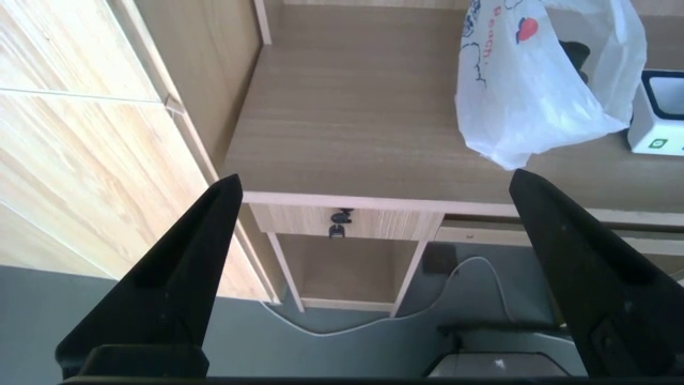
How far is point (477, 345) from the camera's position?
3.341ft

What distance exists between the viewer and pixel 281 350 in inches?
40.41

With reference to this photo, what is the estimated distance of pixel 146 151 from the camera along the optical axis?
1.580ft

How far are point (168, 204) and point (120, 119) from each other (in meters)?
0.197

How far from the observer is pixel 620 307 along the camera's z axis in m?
0.078

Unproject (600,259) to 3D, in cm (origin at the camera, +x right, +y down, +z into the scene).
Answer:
(6.3, 1.4, 8.5)

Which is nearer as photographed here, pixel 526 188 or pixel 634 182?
pixel 526 188

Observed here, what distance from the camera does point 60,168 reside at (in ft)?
1.790

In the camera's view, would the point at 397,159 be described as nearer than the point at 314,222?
Yes

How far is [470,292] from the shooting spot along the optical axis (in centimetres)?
110.1

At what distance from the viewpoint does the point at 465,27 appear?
1.723ft

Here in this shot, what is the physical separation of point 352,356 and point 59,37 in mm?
946

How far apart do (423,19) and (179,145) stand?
1.730ft

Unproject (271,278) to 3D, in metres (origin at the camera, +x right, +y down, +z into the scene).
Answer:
(-0.172, 0.200, 0.925)

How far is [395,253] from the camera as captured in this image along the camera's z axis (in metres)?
0.945

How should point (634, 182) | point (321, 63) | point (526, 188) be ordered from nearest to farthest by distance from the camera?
point (526, 188), point (634, 182), point (321, 63)

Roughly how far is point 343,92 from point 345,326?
2.384 feet

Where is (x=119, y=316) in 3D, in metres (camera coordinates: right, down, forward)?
(-0.046, 0.024, 0.075)

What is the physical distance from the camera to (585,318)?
0.090m

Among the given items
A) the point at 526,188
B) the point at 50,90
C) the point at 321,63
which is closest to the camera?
the point at 526,188

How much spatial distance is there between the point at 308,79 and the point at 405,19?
10.30 inches

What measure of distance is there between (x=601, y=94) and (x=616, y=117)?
4.2cm

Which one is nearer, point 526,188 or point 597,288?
point 597,288
